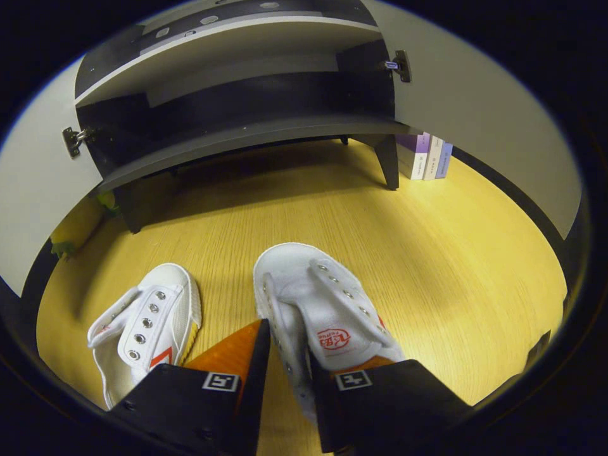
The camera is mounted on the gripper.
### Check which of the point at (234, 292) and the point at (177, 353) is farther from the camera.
the point at (234, 292)

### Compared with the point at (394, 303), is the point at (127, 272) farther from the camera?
yep

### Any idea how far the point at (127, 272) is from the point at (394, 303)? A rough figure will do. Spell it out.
thirty-six centimetres

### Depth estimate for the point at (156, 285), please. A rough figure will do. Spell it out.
thirteen centimetres

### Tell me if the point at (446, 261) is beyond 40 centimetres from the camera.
nope

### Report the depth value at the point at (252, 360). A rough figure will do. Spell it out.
eight centimetres

